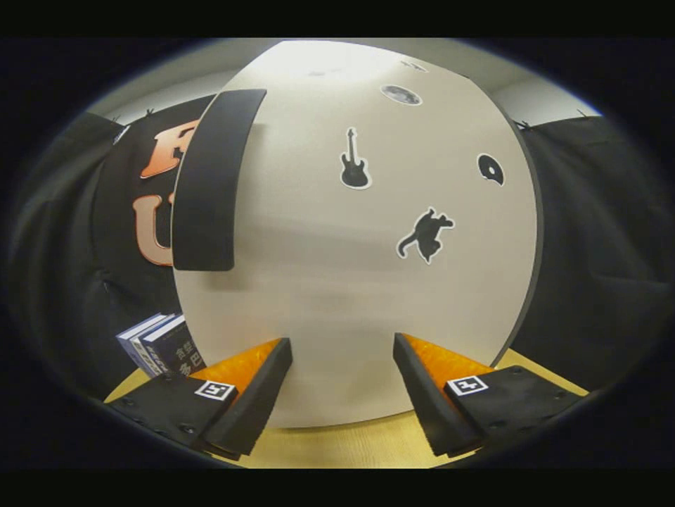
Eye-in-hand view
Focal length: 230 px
Camera distance of the point at column 488, row 402 (metres)?
Answer: 0.050
How far is the point at column 458, row 404 from where the picture was taken (metres)?
Answer: 0.057
Need depth of the point at column 159, row 171 from the camera. Use metres.
Answer: 0.591
What depth does the camera see the point at column 173, row 140 at (metres)?
Answer: 0.584
What's the distance from my viewpoint to the point at column 451, row 368 (metres)?
Answer: 0.089
Estimate how far from the lens the point at column 154, row 215 is. Use metres.
Answer: 0.617
Say how far the point at column 159, row 171 is from the point at column 488, row 402. Use metres.
Answer: 0.963
